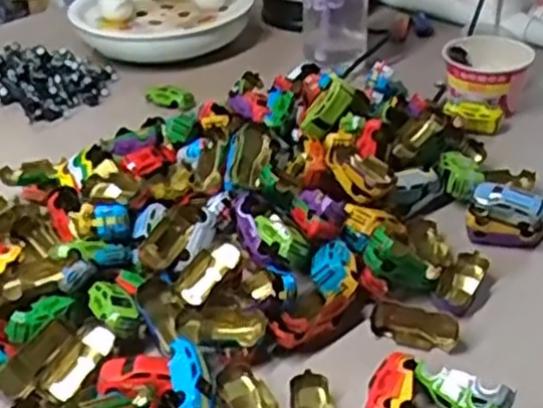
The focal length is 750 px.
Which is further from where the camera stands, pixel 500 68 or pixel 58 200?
pixel 500 68

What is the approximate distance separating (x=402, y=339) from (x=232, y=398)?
0.463 feet

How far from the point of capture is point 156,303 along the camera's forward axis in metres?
0.569

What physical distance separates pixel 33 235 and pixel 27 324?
0.408 ft

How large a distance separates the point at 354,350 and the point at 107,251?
21.4cm

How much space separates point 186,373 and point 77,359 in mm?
94

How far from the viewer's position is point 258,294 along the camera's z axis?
0.618 metres

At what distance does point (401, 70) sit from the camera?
103.3cm

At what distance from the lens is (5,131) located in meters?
0.885

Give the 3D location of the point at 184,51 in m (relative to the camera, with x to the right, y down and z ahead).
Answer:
(-0.118, -0.205, 1.020)

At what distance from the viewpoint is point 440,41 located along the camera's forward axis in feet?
3.307

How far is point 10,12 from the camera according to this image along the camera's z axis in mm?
2331

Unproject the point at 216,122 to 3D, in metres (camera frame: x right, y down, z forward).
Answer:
(-0.054, -0.079, 0.730)

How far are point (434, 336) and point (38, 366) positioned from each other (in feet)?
0.961

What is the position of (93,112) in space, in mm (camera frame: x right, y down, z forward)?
(-214, -110, 906)

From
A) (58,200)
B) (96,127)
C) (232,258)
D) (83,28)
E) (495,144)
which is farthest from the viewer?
(83,28)

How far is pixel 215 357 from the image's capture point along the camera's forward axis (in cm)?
55.4

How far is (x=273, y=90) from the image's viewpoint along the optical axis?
30.54 inches

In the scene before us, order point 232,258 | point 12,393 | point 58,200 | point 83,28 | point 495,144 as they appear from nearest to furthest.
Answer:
1. point 12,393
2. point 232,258
3. point 58,200
4. point 495,144
5. point 83,28

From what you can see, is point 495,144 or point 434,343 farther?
point 495,144

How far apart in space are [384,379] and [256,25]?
2.474ft

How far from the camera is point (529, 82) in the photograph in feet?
2.904
